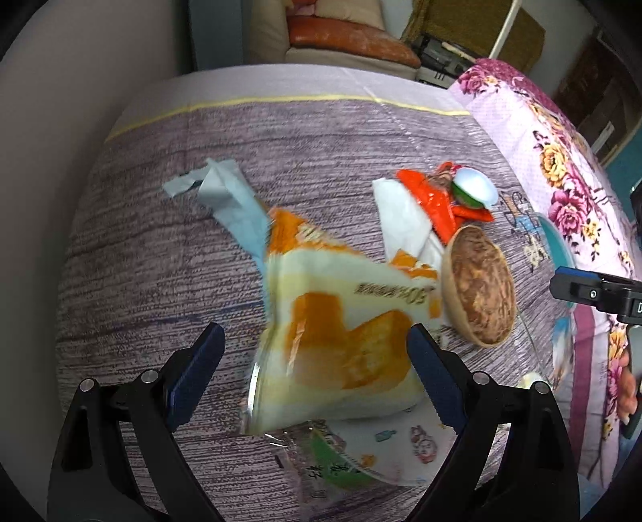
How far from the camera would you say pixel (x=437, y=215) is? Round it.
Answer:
Looks like 0.18 metres.
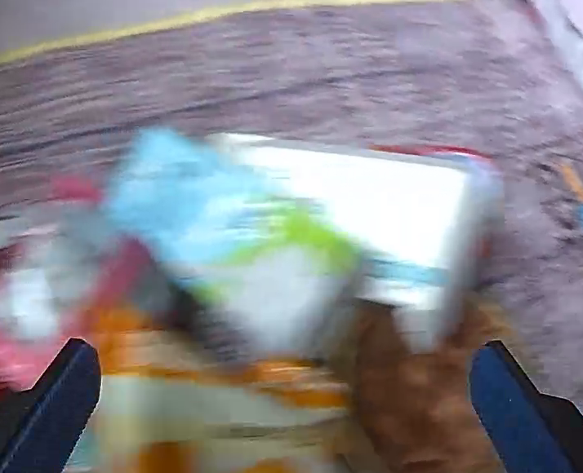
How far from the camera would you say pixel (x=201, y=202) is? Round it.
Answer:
Looks like 0.20 metres.
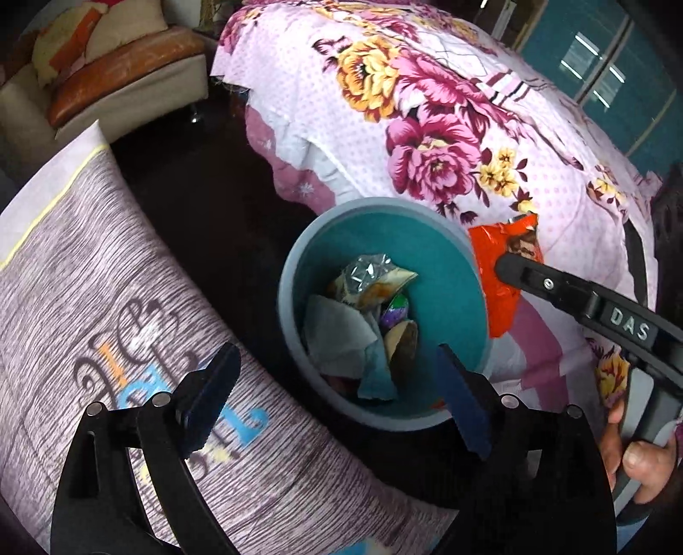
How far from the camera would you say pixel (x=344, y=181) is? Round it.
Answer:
Looks like 0.40 metres.
